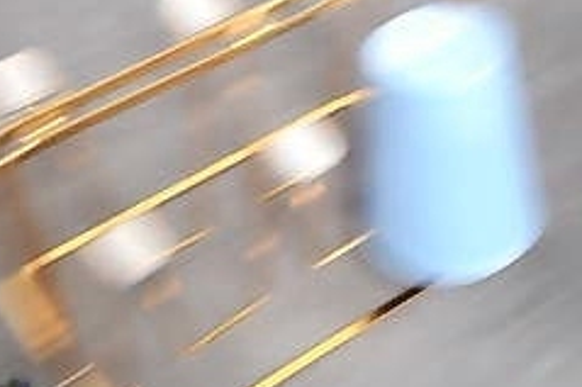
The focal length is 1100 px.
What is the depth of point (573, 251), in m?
0.581
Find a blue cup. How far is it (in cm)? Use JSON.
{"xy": [454, 200], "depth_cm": 48.9}
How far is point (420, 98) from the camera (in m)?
0.457
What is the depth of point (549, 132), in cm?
63.1
